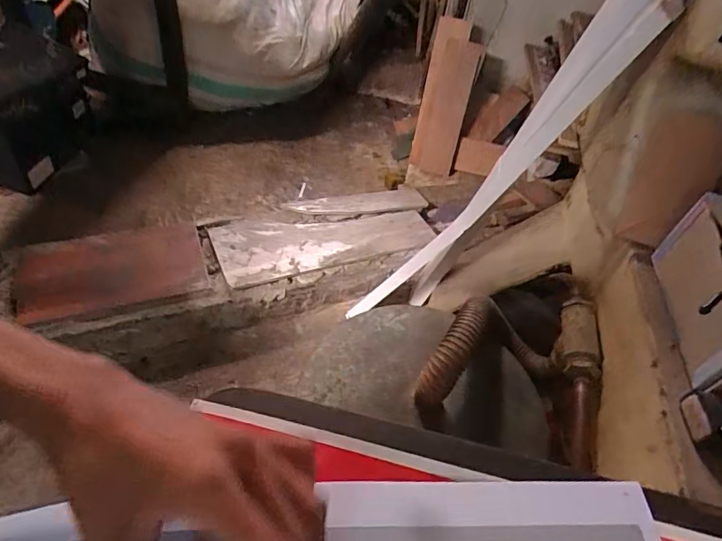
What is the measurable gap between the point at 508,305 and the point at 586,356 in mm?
623

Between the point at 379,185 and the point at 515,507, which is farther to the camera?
the point at 379,185

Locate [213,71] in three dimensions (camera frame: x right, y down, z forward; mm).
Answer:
(-507, -686, 1678)

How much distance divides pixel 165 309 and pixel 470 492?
100.5 centimetres

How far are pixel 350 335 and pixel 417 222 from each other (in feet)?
2.18

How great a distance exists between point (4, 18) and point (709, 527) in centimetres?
206.1

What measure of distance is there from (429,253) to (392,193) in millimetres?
476

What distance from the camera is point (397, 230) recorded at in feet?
4.56

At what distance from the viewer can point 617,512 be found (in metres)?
0.29

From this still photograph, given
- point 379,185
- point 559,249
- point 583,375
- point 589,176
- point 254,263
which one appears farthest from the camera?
point 379,185

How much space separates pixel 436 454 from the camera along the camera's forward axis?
11.71 inches

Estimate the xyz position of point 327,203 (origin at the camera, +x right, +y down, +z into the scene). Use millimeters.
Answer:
(-98, -196, 1422)

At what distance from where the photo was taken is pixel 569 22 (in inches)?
62.76

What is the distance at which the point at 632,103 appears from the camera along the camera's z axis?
773 millimetres

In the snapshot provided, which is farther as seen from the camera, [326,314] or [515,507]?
[326,314]

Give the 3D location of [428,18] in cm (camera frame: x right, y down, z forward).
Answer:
(29.1, -108.4, 209.7)

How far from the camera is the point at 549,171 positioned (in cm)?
159.3

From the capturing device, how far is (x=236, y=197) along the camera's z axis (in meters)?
1.60

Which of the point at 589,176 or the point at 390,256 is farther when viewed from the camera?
the point at 390,256

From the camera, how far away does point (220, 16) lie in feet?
5.26

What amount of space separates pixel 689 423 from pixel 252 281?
0.92 m

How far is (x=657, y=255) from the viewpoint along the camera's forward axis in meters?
0.72

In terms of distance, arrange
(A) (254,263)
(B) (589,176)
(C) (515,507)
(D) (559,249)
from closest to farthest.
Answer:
1. (C) (515,507)
2. (B) (589,176)
3. (D) (559,249)
4. (A) (254,263)
